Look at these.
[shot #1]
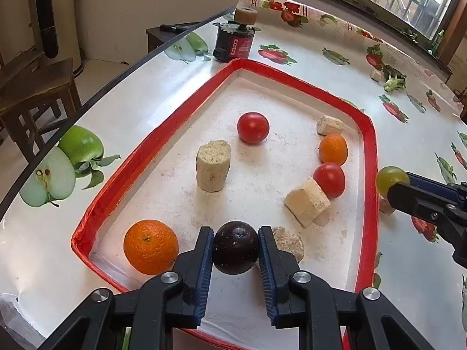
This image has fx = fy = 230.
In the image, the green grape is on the right.
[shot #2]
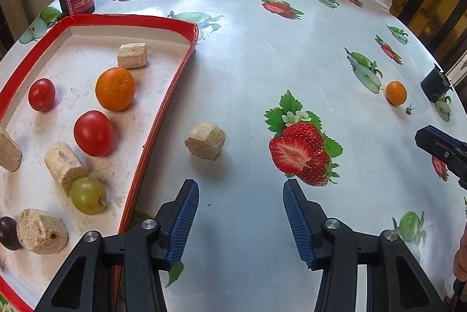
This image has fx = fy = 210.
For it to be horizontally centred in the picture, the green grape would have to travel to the right.
